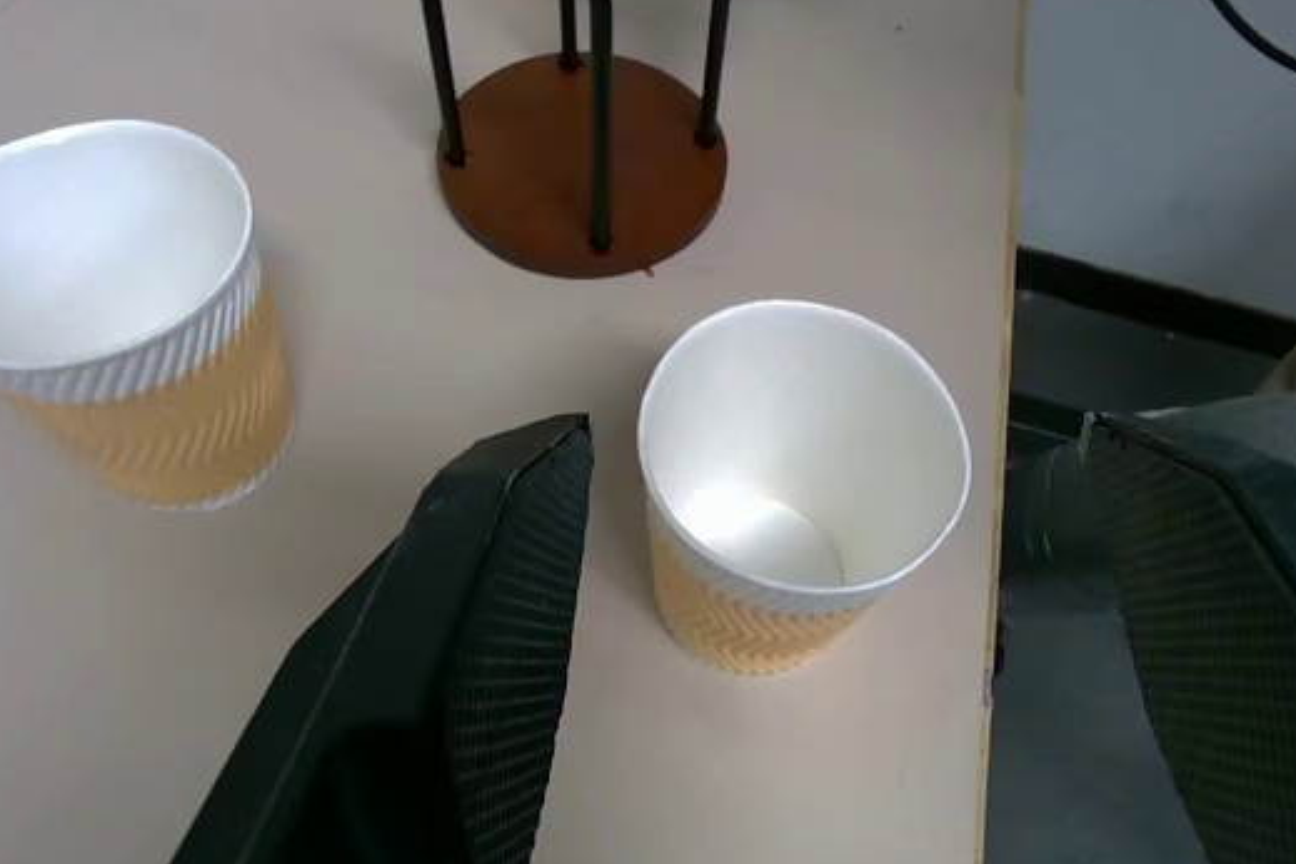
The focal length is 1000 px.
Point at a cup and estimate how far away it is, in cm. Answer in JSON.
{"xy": [103, 295], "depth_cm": 25.9}
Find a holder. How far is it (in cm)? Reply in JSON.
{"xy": [580, 183], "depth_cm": 35.3}
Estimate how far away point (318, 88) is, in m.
0.369
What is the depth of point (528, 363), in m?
0.317
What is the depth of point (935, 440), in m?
0.235
